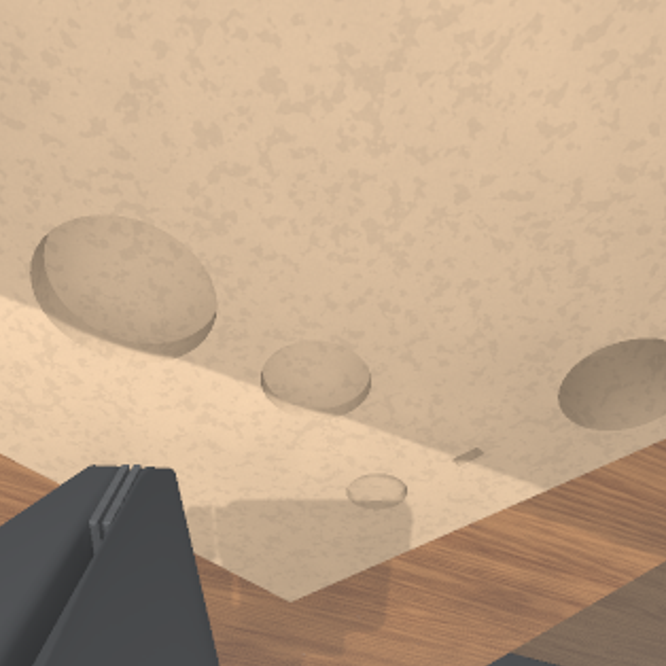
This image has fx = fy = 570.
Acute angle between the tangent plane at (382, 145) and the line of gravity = 90 deg
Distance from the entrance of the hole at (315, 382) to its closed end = 4 millimetres
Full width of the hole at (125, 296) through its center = 45 millimetres
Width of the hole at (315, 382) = 31 millimetres
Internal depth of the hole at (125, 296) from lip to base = 8 millimetres
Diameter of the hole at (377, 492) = 20 millimetres
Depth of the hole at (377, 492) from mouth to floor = 4 millimetres
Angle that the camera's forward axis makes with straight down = 40 deg
